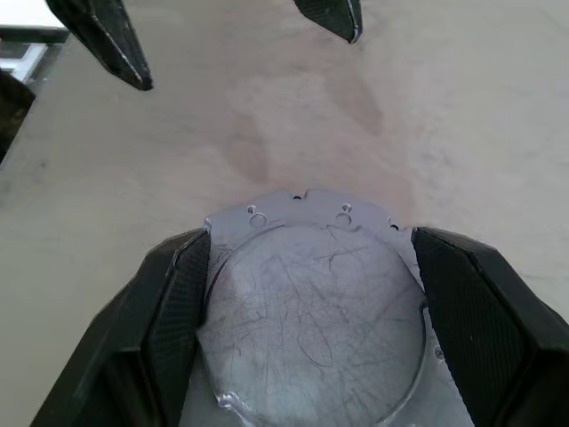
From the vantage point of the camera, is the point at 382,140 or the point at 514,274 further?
the point at 382,140

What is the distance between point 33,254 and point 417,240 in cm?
13.3

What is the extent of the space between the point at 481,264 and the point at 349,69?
0.528 feet

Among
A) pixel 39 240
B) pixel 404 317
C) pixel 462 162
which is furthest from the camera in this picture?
pixel 462 162

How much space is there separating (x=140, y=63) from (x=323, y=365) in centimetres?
9.6

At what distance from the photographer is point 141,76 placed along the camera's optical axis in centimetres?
10.2

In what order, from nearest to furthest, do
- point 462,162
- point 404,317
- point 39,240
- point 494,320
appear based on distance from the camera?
point 494,320 < point 404,317 < point 39,240 < point 462,162

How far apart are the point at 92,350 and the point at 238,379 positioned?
0.111 ft

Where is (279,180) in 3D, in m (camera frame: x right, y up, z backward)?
(-0.001, 0.015, -0.156)

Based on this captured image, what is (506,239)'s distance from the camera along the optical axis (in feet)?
0.462

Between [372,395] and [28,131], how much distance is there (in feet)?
0.639

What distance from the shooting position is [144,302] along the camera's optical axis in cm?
6.4

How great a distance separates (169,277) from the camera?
0.230 ft

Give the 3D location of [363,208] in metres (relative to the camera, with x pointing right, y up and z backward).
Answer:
(0.025, 0.002, -0.108)

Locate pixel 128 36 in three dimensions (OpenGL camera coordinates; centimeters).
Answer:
(-4.4, 5.2, -10.1)

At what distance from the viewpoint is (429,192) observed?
0.506ft

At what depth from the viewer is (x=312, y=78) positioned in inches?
7.81

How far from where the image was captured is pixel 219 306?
0.093 meters

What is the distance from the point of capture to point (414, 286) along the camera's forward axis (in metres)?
0.092

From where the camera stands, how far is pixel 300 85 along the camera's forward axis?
0.640 feet

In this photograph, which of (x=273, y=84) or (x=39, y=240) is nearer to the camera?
(x=39, y=240)

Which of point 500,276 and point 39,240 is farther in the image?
point 39,240

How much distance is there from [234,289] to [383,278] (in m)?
0.040
